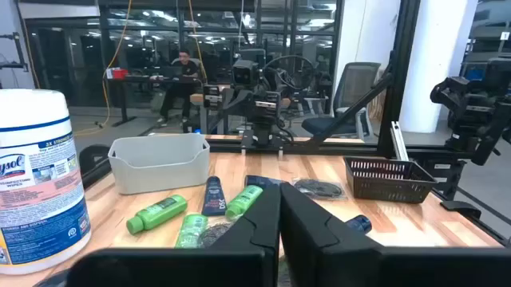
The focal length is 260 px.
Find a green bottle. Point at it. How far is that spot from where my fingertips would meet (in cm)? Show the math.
Where the fingertips would meet: pixel (281, 191), depth ≈ 11.0 cm
Green bottle: pixel (155, 214), depth ≈ 40.6 cm
Ahead = object depth − fingertip depth = 40.6 − 11.0 = 29.6 cm
Right of the fingertips ≈ -17.1 cm
Down from the fingertips ≈ 9.0 cm
Straight-line distance = √(ahead² + right² + down²) = √(29.6² + (-17.1)² + 9.0²) = 35.3 cm
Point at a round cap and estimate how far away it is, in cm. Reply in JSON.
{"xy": [133, 223], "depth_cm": 38.7}
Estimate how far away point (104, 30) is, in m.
3.549
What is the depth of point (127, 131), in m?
3.409
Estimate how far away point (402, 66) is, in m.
0.680
